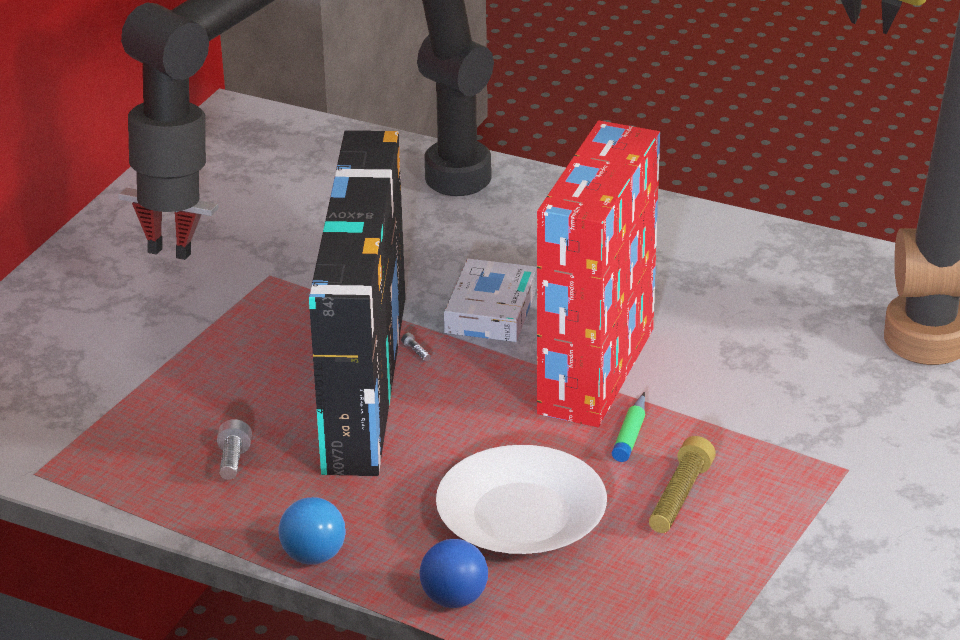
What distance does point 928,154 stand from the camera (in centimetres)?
375.4

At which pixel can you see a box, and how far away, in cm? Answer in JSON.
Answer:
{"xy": [596, 272], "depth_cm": 200.4}

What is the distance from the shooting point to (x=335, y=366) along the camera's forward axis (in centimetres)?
197.9

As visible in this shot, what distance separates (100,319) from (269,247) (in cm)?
20.1

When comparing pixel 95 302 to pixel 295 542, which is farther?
pixel 95 302

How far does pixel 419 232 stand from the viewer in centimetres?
237.7

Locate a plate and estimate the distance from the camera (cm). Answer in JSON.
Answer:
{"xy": [521, 499], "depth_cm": 201.2}

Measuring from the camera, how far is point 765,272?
2.306m

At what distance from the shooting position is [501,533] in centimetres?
197.5

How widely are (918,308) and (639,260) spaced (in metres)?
0.272

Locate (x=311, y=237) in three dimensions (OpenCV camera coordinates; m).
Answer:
(-0.174, -0.085, 2.372)

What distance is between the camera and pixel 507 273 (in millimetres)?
2265

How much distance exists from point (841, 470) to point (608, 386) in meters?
0.225

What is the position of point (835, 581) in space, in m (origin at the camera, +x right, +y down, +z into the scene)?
(0.298, 0.220, 1.924)

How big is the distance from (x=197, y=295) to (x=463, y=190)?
319 millimetres

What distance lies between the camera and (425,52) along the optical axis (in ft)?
7.767

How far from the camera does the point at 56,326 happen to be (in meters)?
2.247

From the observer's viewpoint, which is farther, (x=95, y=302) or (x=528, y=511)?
(x=95, y=302)
